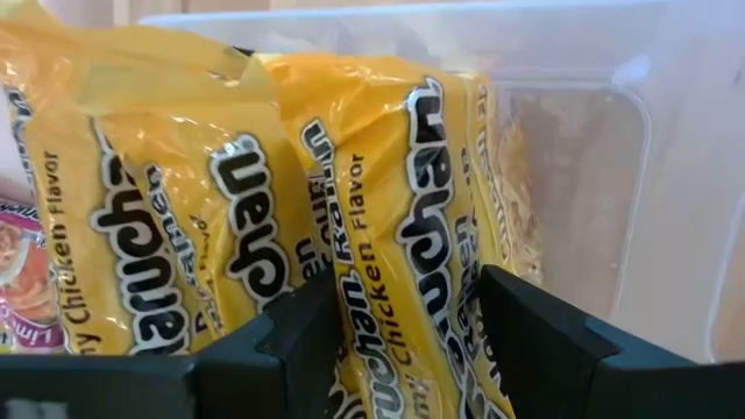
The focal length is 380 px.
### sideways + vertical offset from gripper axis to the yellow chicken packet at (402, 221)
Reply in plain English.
That's 0.004 meters to the left and 0.027 meters up.

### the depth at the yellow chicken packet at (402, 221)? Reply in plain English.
Close to 0.079 meters.

